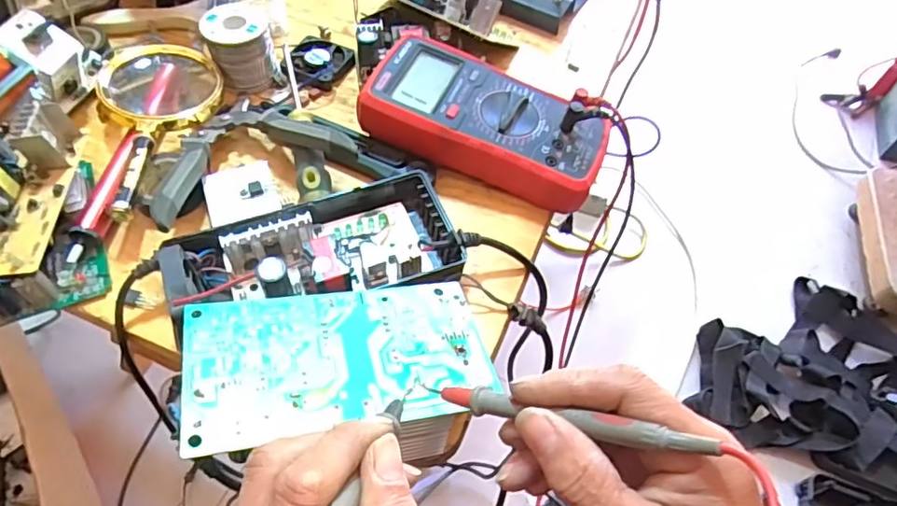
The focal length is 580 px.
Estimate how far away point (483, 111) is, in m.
0.423
